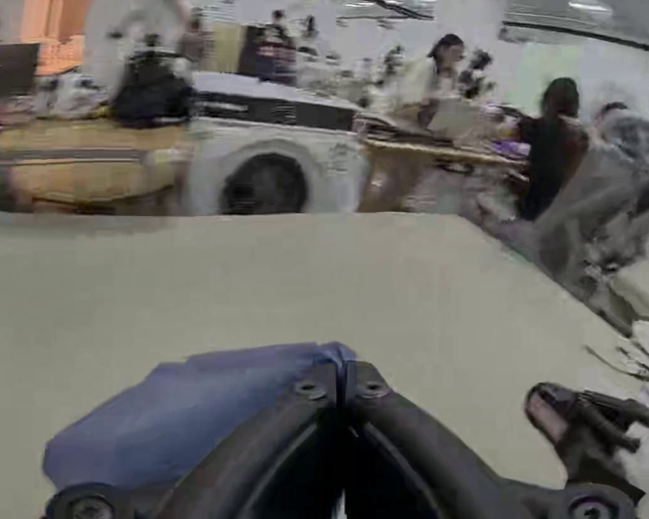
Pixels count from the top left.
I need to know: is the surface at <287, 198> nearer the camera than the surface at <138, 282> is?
nope
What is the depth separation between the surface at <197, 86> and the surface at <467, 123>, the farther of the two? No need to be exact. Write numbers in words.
forty-three centimetres
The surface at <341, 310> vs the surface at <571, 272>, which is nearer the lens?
the surface at <341, 310>
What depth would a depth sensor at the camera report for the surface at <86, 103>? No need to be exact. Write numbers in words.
eighty-two centimetres
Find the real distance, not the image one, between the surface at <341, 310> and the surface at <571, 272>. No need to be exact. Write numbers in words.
one hundred six centimetres
